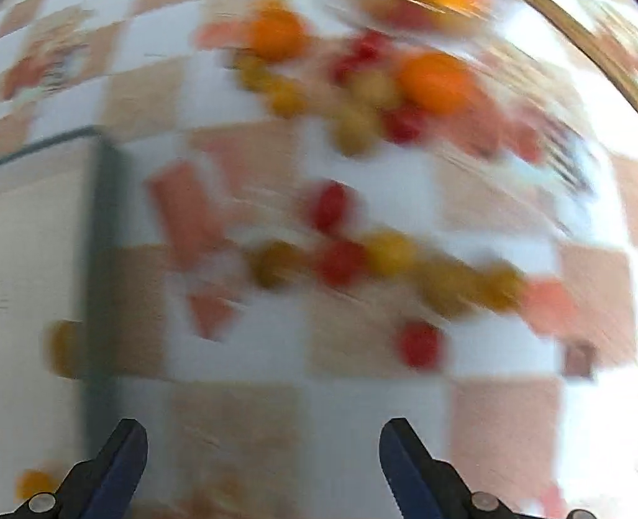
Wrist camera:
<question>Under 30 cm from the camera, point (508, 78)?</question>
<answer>yes</answer>
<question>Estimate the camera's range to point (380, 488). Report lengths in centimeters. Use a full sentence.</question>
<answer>The estimated depth of point (380, 488) from the camera is 14.8 cm.</answer>
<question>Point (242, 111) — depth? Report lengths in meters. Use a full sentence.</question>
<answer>Seen from the camera, point (242, 111) lies at a depth of 0.198 m.</answer>
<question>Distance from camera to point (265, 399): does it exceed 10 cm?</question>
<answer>yes</answer>
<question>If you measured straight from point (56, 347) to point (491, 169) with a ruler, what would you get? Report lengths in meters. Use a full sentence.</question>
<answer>Going straight from point (56, 347) to point (491, 169) covers 0.234 m.</answer>
